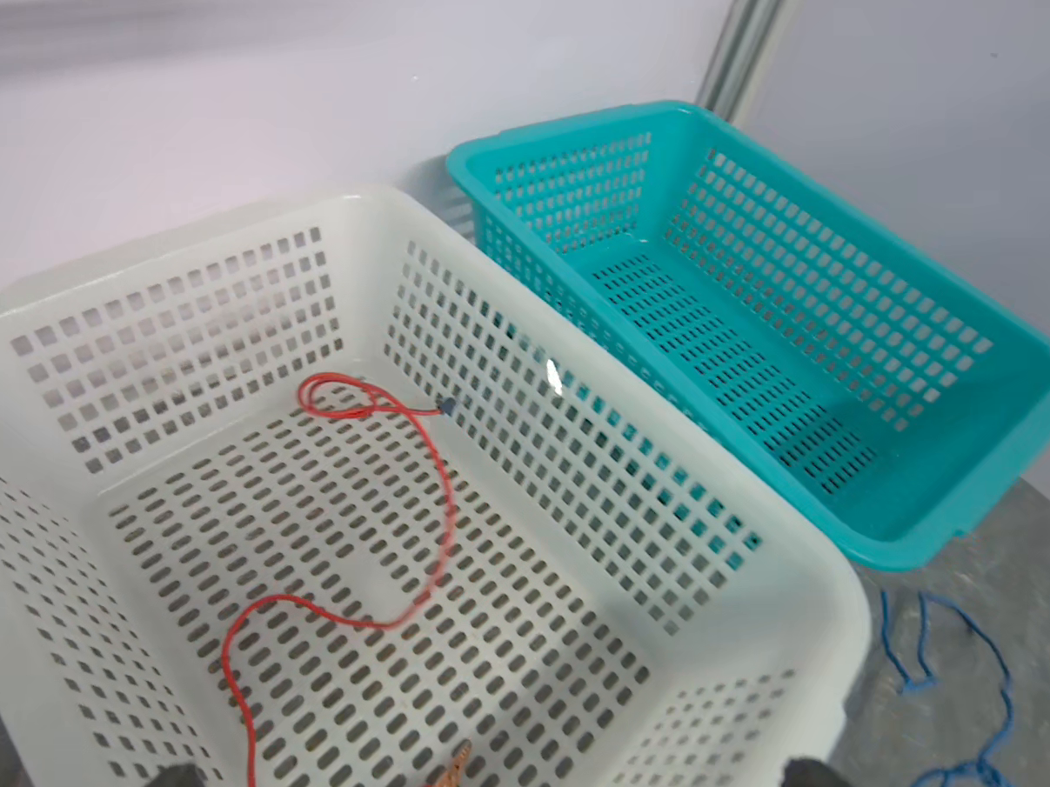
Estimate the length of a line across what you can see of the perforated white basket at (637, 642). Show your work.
Physical size ≈ 27.1 cm
Edge pixels: (34, 781), (738, 464)
Size in pixels = √((738 - 34)² + (781 - 464)²) = 772 px
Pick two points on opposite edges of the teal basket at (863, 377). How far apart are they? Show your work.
Physical size ≈ 35.1 cm
Edge pixels: (559, 121), (1003, 493)
Size in pixels = √((1003 - 559)² + (493 - 121)²) = 579 px
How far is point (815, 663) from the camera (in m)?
0.219
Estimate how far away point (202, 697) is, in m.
0.268
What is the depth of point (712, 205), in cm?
49.8
